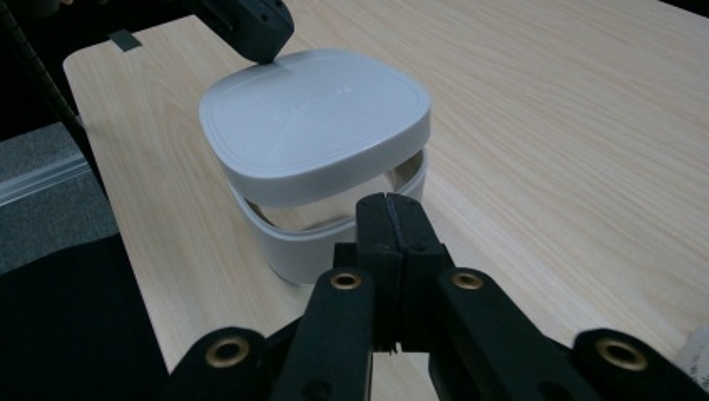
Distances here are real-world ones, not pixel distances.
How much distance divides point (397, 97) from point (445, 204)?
0.13m

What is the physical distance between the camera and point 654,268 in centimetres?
21.7

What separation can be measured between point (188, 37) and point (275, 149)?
0.35 meters

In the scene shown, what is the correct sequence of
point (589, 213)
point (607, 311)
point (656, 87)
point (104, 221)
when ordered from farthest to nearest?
point (104, 221)
point (656, 87)
point (589, 213)
point (607, 311)

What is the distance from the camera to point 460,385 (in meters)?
0.07

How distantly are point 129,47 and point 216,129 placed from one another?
349mm

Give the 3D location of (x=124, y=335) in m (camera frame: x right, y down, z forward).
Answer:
(-0.162, 0.095, 0.255)

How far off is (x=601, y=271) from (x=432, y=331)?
7.54 inches

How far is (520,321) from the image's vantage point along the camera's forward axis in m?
0.06

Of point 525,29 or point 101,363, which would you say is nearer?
point 101,363

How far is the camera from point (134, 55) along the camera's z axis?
1.245 ft

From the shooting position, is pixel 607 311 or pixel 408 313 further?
pixel 607 311

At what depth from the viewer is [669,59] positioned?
13.67 inches

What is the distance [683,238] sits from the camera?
229mm

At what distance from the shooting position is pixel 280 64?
0.16m

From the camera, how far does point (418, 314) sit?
8.1 cm

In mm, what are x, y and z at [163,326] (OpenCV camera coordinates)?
(-108, 72, 205)
